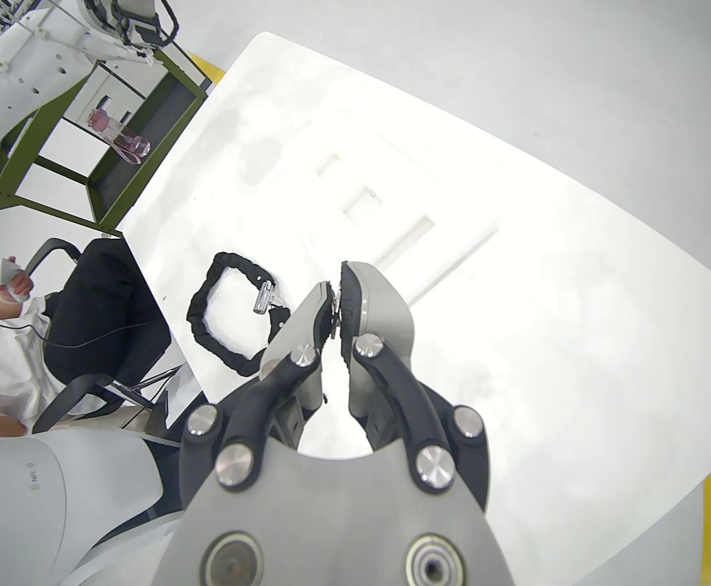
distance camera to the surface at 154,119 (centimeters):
103.6
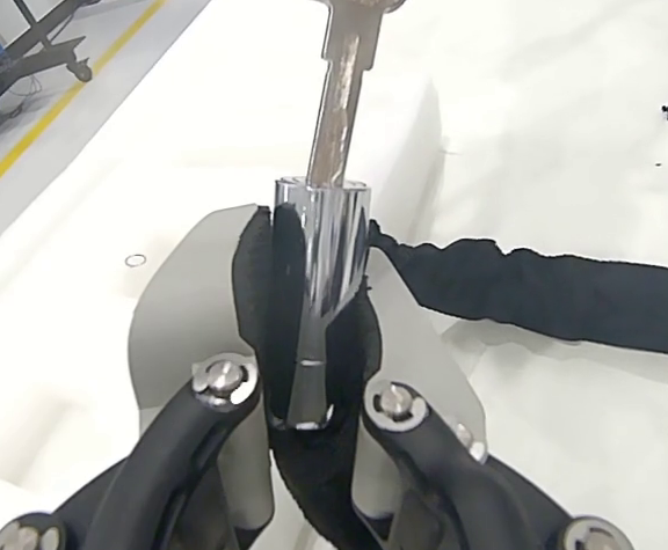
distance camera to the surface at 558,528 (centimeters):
7.6
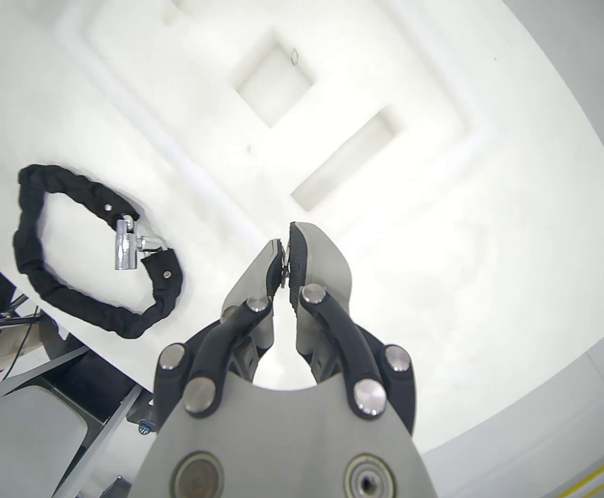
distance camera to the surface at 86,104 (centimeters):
20.9
